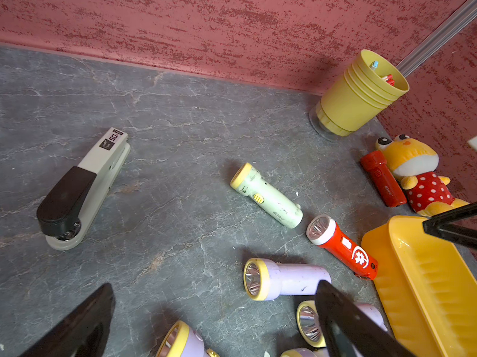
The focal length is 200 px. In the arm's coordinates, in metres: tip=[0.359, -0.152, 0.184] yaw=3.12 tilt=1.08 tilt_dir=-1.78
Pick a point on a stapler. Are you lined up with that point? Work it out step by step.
Stapler: pixel (69, 207)
Spot straight below the gripper: (165, 307)
Error right in the image ≈ -0.109 m
Error up in the image ≈ 0.074 m
Image right, in the arm's axes = (cos(yaw), sin(yaw)) = (cos(3.12), sin(3.12)) = (-1.000, 0.022)
Image up, in the arm's axes = (-sin(yaw), cos(yaw)) = (-0.022, -1.000)
Move = error right · image right + error up · image up = -0.109 · (-1.000, 0.022) + 0.074 · (-0.022, -1.000) = (0.107, -0.076) m
Goal = tip + move = (0.359, -0.152) + (0.107, -0.076) = (0.466, -0.228) m
Distance to move = √(0.107² + (-0.076)²) = 0.131 m
Lined up (within 0.02 m)? 0.131 ≥ 0.02, so no
